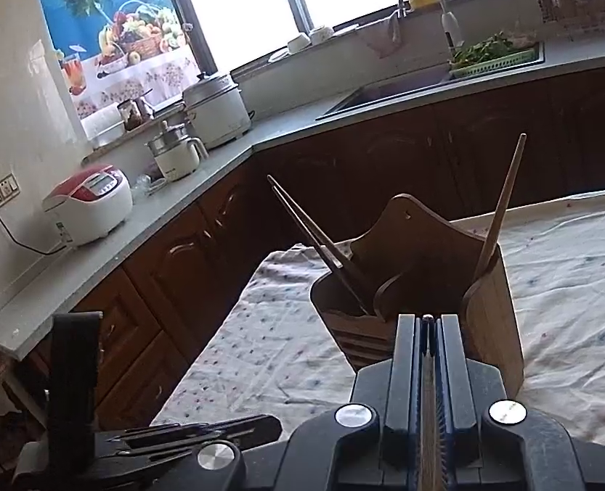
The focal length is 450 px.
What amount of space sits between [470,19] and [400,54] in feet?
1.12

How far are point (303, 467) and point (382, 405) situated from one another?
0.99 inches

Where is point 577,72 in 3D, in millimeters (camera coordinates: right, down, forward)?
(738, -482, 997)

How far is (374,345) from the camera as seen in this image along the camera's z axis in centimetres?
36.1

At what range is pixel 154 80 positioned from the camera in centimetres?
213.8

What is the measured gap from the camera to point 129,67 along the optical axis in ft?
6.60

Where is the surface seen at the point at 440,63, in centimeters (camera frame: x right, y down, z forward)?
(54.1, -75.0, 166.3)

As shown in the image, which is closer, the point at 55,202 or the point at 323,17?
the point at 55,202

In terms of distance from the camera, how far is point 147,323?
125.0 centimetres

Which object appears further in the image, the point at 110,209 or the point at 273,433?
the point at 110,209

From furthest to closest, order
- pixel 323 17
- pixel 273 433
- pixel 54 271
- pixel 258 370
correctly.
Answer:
1. pixel 323 17
2. pixel 54 271
3. pixel 258 370
4. pixel 273 433

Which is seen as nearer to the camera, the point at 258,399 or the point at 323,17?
the point at 258,399

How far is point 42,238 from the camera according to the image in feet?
4.86

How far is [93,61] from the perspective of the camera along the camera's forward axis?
6.017 ft

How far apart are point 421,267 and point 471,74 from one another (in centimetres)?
114.4

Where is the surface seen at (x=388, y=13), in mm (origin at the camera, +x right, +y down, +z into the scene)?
(345, -1054, 1814)

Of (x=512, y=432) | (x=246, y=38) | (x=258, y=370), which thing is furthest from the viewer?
(x=246, y=38)

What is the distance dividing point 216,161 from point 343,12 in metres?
0.99

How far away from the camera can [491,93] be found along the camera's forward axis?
1161 millimetres

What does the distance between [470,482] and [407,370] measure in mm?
34

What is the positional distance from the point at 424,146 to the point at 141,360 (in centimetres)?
108.5

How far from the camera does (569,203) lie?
0.52 m

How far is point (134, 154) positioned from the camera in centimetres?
187.4
